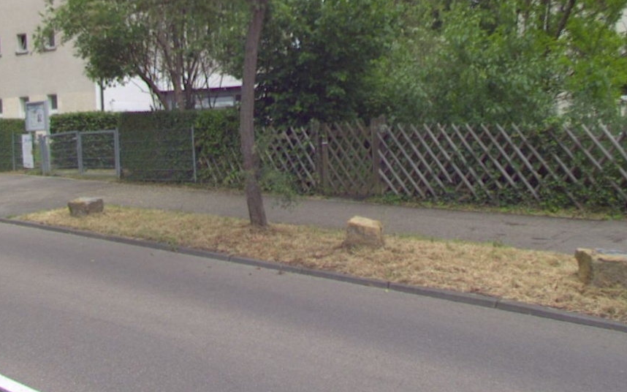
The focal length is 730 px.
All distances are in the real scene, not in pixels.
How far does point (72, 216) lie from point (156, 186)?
419 centimetres

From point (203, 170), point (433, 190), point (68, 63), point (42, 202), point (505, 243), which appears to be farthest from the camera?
point (68, 63)

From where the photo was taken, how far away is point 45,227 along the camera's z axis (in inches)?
416

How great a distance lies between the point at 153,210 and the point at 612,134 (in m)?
6.78

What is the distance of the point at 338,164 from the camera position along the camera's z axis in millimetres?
12202

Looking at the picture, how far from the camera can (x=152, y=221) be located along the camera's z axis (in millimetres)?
9958

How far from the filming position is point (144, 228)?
958 cm

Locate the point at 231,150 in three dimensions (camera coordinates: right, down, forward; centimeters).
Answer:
(-157, -84, 1367)

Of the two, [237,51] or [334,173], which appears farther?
[237,51]

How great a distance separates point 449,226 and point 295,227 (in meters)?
1.95

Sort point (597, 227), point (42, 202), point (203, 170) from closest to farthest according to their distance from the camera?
1. point (597, 227)
2. point (42, 202)
3. point (203, 170)

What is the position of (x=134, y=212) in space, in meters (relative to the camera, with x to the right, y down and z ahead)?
(-2.86, 0.27, 11.49)

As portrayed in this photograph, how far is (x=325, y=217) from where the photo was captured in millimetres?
10492

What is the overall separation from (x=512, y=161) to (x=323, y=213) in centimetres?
272

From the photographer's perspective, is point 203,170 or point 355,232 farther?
point 203,170

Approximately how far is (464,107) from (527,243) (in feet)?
10.8

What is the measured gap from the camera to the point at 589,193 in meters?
9.85

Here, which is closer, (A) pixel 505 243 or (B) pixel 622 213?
(A) pixel 505 243

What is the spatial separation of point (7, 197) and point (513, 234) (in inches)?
394

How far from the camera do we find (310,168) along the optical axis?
12.5 m

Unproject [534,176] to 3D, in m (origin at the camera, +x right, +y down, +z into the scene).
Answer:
(3.01, -0.28, 10.50)

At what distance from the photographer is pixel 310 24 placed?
40.5 feet

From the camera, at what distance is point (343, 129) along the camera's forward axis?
480 inches
